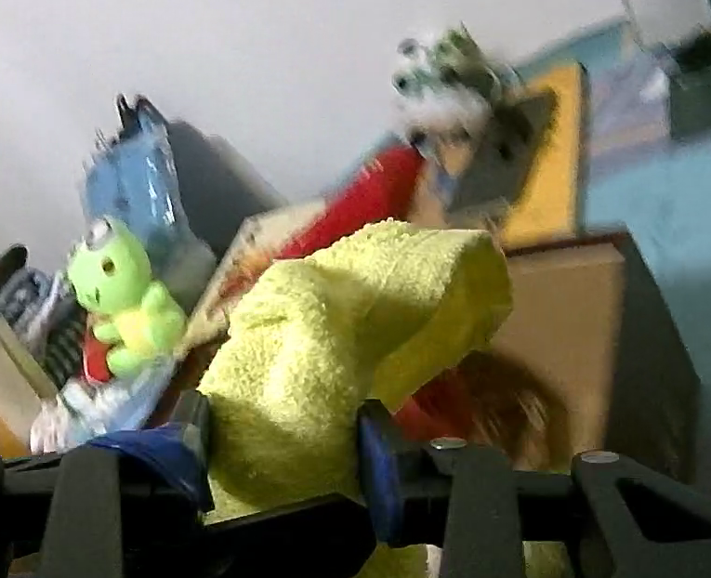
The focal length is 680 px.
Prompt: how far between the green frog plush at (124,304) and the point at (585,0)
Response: Measured in 3D, the distance from the green frog plush at (124,304) to the point at (585,0) is 60.2 cm.

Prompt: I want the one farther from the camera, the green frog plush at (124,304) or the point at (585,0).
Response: Ranking the green frog plush at (124,304) and the point at (585,0) by depth, the farther comes out as the green frog plush at (124,304).

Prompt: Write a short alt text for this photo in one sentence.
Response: A gripper holds a fuzzy yellow cloth-like item in front of a cluttered area with plush toys and a cardboard box.

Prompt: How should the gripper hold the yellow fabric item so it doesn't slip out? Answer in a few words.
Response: Pinch it firmly between both jaws.

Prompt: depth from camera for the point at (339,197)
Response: The scene depth at the point at (339,197) is 66.1 cm.

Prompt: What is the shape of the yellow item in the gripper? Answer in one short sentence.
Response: It is soft and irregular, bending over to the right at the top.

